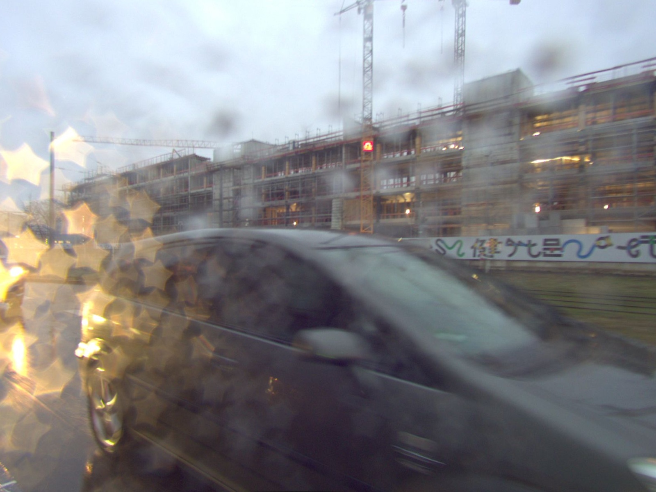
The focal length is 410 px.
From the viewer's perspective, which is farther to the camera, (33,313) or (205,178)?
(205,178)

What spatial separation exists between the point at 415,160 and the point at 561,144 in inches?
575

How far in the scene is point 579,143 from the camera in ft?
129

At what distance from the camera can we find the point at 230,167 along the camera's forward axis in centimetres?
7008

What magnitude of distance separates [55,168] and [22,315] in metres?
24.9

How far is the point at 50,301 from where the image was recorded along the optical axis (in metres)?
10.2

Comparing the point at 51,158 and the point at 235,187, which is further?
the point at 235,187

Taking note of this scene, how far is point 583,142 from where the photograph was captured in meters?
39.2

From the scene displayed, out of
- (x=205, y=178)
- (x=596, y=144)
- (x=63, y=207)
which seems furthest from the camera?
(x=205, y=178)

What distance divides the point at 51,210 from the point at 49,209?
0.57 feet

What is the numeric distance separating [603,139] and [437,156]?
15.4m

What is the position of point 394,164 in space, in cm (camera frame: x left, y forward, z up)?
(-825, 5173, 988)

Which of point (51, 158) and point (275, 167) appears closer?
point (51, 158)

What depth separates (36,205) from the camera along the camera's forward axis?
31302mm

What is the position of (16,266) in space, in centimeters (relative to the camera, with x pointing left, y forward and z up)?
(742, 924, -47)

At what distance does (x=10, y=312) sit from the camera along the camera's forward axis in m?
8.79

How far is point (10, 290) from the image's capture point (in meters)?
8.94

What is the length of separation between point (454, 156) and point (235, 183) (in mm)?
38324

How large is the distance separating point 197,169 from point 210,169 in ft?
21.5

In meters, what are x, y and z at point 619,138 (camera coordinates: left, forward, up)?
(-27.80, 41.22, 9.99)

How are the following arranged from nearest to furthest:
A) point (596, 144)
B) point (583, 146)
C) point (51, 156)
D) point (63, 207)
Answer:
point (63, 207) < point (51, 156) < point (583, 146) < point (596, 144)

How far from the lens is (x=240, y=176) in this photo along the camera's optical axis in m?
69.2

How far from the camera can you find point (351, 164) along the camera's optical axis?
55.1 m
